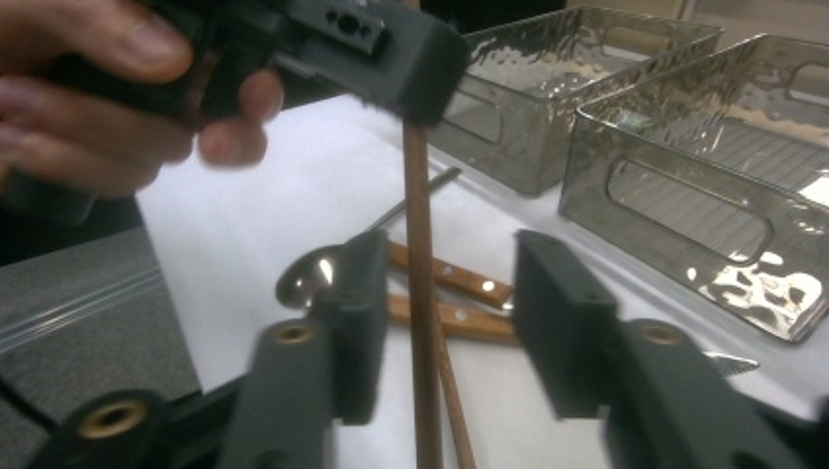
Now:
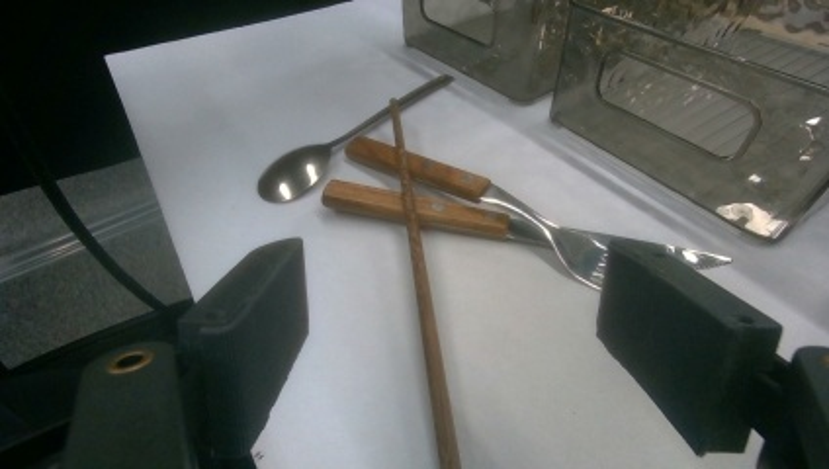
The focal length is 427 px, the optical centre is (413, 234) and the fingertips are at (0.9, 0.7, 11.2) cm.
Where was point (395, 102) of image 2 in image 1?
[415, 205]
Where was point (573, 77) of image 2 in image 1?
[581, 176]
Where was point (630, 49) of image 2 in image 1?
[634, 157]
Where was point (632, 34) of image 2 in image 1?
[635, 143]
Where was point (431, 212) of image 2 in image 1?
[455, 321]
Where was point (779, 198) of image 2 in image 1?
[798, 303]
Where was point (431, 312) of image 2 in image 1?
[465, 435]
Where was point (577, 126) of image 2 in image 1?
[585, 219]
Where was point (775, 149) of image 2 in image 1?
[788, 257]
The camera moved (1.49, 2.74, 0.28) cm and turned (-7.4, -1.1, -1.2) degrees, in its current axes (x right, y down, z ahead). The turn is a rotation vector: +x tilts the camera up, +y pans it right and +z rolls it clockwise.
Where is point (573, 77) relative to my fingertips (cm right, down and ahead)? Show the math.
Same point in image 1: (581, 176)
Lens distortion: small
Without the rotation = (581, 176) rotated by (7.4, 1.1, 1.2) degrees = (597, 122)
Parallax in y = 122 - 77 = 45 px
Pixels from centre = 122 - 234 = -112 px
Depth = (focal length * move down - pixels from centre * move ahead) / parallax = (427 * 2.74 - (-112) * 0.28) / 45 = (1169.98 - (-31.36)) / 45 = 1201.34 / 45 = 26.7 cm
Right of the camera = (x - centre x) * depth / focal length = (573 - 413) * 26.7 / 427 = 10.0 cm
Down from the camera = (y - centre y) * depth / focal length = (77 - 234) * 26.7 / 427 = -9.8 cm
Offset = (right, down, depth) - fingertips = (10.0, -9.8, 26.7) - (0.9, 0.7, 11.2) = (9.1, -10.5, 15.5) cm
Is that point where the fingertips would close? no
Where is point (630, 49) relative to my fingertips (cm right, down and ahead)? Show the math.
Same point in image 1: (634, 157)
Lens distortion: small
Without the rotation = (634, 157) rotated by (7.4, 1.1, 1.2) degrees = (654, 102)
Parallax in y = 102 - 49 = 53 px
Pixels from centre = 102 - 234 = -132 px
Depth = (focal length * move down - pixels from centre * move ahead) / parallax = (427 * 2.74 - (-132) * 0.28) / 53 = (1169.98 - (-36.96)) / 53 = 1206.94 / 53 = 22.8 cm
Right of the camera ~ 11.7 cm
Down from the camera ~ -10.0 cm
Offset = (right, down, depth) - fingertips = (11.7, -10.0, 22.8) - (0.9, 0.7, 11.2) = (10.8, -10.7, 11.6) cm
Is that point where the fingertips would close? no
